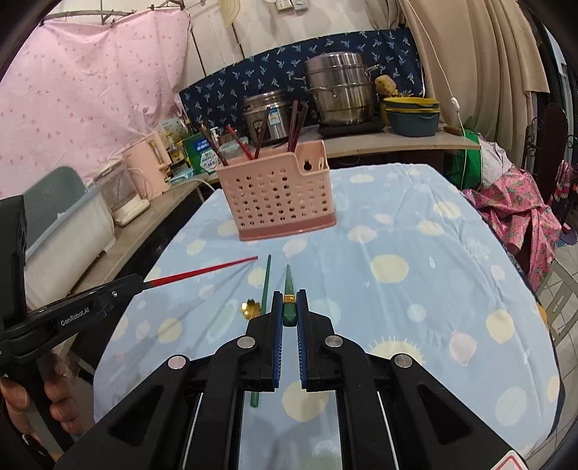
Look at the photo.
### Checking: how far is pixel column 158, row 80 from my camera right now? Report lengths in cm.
Approximately 84.4 centimetres.

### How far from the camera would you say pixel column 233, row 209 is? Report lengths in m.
The depth is 0.388 metres.

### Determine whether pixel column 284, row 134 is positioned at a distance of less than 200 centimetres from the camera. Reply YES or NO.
YES

